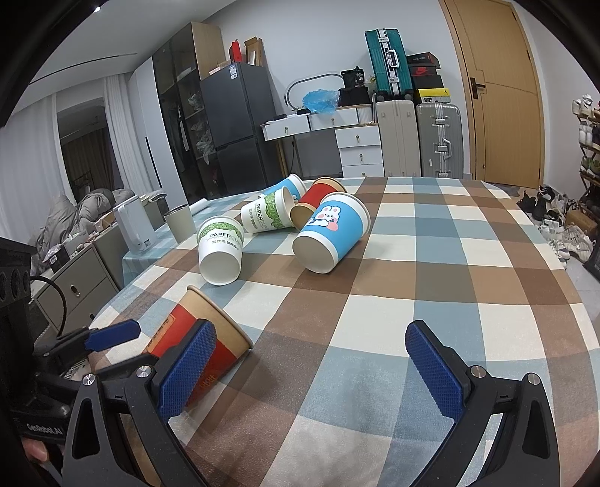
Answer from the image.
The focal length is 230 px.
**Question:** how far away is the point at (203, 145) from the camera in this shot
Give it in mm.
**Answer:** Approximately 2261 millimetres.

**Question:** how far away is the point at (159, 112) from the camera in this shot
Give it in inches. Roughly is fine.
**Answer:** Estimated at 82 inches.

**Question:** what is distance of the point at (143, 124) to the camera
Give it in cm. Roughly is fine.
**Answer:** The depth is 222 centimetres.

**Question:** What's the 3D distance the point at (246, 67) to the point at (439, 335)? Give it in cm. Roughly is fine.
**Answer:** It's about 240 centimetres.

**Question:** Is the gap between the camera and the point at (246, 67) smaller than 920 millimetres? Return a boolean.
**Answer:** false

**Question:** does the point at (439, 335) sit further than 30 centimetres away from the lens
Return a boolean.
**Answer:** false

